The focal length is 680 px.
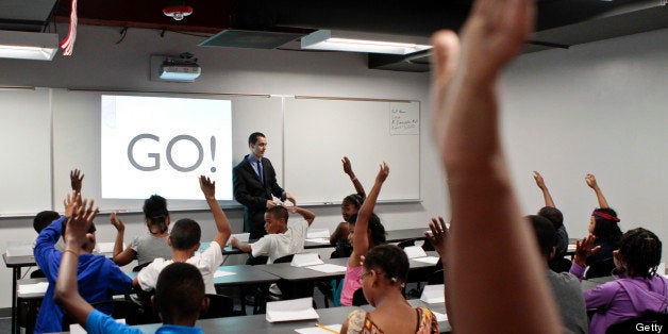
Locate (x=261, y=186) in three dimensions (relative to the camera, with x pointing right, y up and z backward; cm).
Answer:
(-87, -24, -815)

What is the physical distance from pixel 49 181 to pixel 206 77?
2195 millimetres

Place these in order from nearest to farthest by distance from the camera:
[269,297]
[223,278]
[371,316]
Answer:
[371,316]
[223,278]
[269,297]

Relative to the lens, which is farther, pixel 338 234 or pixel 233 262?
pixel 233 262

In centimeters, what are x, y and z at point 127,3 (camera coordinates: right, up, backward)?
(-214, 169, -703)

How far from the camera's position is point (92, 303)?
12.8 ft

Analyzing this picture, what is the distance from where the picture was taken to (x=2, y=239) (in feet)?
23.9

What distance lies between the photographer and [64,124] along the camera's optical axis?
7492 mm

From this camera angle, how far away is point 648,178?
7.32 m

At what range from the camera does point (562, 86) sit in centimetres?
837

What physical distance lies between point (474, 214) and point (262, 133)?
26.9 ft

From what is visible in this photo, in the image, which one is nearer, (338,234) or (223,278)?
(223,278)

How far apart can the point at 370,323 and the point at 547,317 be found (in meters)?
2.27

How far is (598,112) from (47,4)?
19.5 feet

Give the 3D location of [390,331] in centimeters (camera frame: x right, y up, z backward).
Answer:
(21, -61, -251)

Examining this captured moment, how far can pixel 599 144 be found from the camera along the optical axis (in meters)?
7.91

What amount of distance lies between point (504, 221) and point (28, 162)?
774 cm

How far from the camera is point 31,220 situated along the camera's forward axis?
7371 millimetres

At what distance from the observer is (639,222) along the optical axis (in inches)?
292

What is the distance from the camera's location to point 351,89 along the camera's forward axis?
9234mm

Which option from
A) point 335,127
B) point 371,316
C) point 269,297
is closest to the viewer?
point 371,316

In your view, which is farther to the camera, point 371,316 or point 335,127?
point 335,127

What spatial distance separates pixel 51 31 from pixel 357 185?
3.83 m
